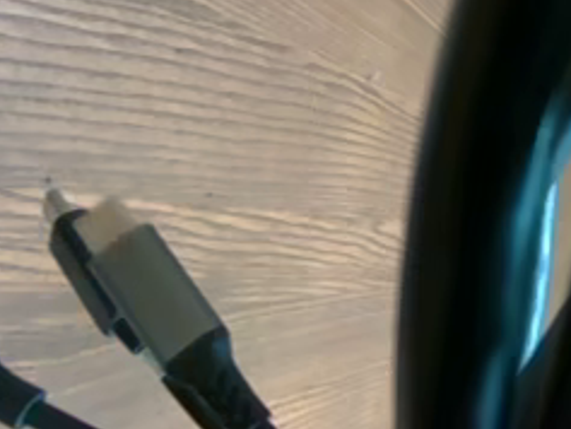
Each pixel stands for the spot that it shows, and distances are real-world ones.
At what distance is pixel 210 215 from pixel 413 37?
0.314 meters

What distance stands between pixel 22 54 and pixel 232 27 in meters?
0.156

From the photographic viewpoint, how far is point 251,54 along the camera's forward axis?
54.2 centimetres

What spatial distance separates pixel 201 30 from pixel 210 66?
0.024m

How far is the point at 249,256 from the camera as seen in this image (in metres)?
0.600

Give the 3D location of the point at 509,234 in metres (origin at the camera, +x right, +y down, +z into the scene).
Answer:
(0.017, 0.002, 0.059)

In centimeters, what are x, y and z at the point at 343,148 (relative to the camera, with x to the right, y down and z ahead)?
(5.2, -5.7, 68.5)

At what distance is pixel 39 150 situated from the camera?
0.417 meters

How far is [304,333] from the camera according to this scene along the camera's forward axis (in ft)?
2.329

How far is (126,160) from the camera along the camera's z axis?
1.537ft

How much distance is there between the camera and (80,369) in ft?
1.572

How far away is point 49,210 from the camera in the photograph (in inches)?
17.00

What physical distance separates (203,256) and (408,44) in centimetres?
31.6

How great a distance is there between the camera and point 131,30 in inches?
17.59

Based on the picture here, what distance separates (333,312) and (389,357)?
0.612 ft

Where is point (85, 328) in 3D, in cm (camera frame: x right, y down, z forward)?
(-10.9, 6.5, 47.4)

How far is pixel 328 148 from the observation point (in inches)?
26.14

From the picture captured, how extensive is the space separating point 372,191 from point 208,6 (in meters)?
0.309
